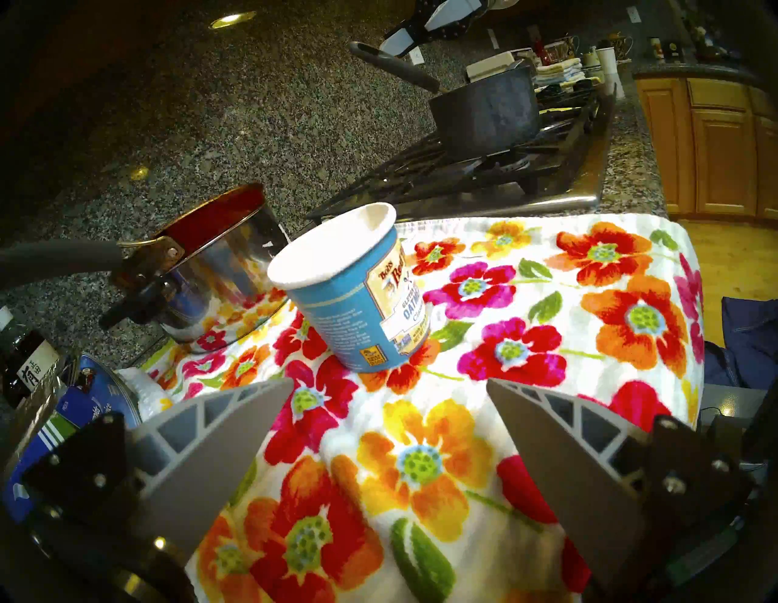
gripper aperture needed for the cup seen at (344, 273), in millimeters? 69 millimeters.
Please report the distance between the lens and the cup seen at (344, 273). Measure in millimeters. 143 millimeters.
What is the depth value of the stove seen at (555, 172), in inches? 10.6 inches.
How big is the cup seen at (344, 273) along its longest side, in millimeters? 112 millimeters.
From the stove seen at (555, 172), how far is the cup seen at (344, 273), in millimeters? 251 millimeters.
